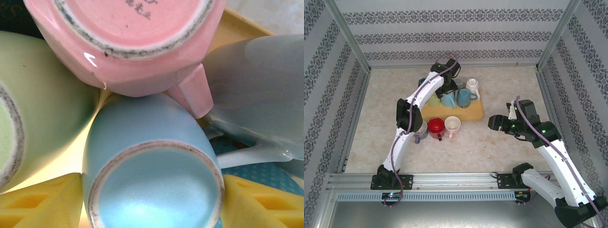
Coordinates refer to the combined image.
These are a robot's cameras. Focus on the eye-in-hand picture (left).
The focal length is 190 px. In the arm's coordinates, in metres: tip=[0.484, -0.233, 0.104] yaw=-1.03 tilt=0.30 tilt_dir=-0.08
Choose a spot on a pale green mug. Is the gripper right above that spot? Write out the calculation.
Pale green mug: pixel (43, 119)
Spot straight below the gripper: (150, 183)
Offset right in the picture ≈ -0.044 m
Offset up in the picture ≈ 0.037 m
Picture right, in the arm's axes = (cos(yaw), sin(yaw)) = (cos(-1.03), sin(-1.03)) = (0.515, -0.857)
Picture up, in the arm's axes = (-sin(yaw), cos(yaw)) = (0.857, 0.515)
Move = offset right · picture right + offset up · picture up = -0.044 · (0.515, -0.857) + 0.037 · (0.857, 0.515) = (0.009, 0.057) m
Goal = tip + move = (0.484, -0.233) + (0.009, 0.057) = (0.493, -0.176) m
Length of the move = √(0.009² + 0.057²) = 0.058 m
Lined up (within 0.02 m)? 0.058 ≥ 0.02, so no
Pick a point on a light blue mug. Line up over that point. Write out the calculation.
Light blue mug: pixel (152, 190)
Spot straight below the gripper: (150, 183)
Offset right in the picture ≈ -0.003 m
Offset up in the picture ≈ 0.010 m, ignoring height (the point only appears below the landing spot because of the viewpoint)
Picture right, in the arm's axes = (cos(yaw), sin(yaw)) = (cos(-1.03), sin(-1.03)) = (0.515, -0.857)
Picture up, in the arm's axes = (-sin(yaw), cos(yaw)) = (0.857, 0.515)
Move = offset right · picture right + offset up · picture up = -0.003 · (0.515, -0.857) + 0.010 · (0.857, 0.515) = (0.007, 0.008) m
Goal = tip + move = (0.484, -0.233) + (0.007, 0.008) = (0.491, -0.225) m
Length of the move = √(0.007² + 0.008²) = 0.011 m
Lined up before moving (within 0.02 m)? 0.011 < 0.02, so yes
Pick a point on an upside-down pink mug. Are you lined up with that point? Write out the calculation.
Upside-down pink mug: pixel (133, 38)
Spot straight below the gripper: (150, 183)
Offset right in the picture ≈ -0.011 m
Offset up in the picture ≈ 0.064 m
Picture right, in the arm's axes = (cos(yaw), sin(yaw)) = (cos(-1.03), sin(-1.03)) = (0.515, -0.857)
Picture up, in the arm's axes = (-sin(yaw), cos(yaw)) = (0.857, 0.515)
Move = offset right · picture right + offset up · picture up = -0.011 · (0.515, -0.857) + 0.064 · (0.857, 0.515) = (0.049, 0.042) m
Goal = tip + move = (0.484, -0.233) + (0.049, 0.042) = (0.533, -0.191) m
Length of the move = √(0.049² + 0.042²) = 0.065 m
Lined up (within 0.02 m)? 0.065 ≥ 0.02, so no
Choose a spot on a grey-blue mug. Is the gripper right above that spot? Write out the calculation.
Grey-blue mug: pixel (260, 95)
Spot straight below the gripper: (150, 183)
Offset right in the picture ≈ 0.058 m
Offset up in the picture ≈ 0.043 m
Picture right, in the arm's axes = (cos(yaw), sin(yaw)) = (cos(-1.03), sin(-1.03)) = (0.515, -0.857)
Picture up, in the arm's axes = (-sin(yaw), cos(yaw)) = (0.857, 0.515)
Move = offset right · picture right + offset up · picture up = 0.058 · (0.515, -0.857) + 0.043 · (0.857, 0.515) = (0.067, -0.028) m
Goal = tip + move = (0.484, -0.233) + (0.067, -0.028) = (0.551, -0.261) m
Length of the move = √(0.067² + (-0.028)²) = 0.073 m
Lined up (within 0.02 m)? 0.073 ≥ 0.02, so no
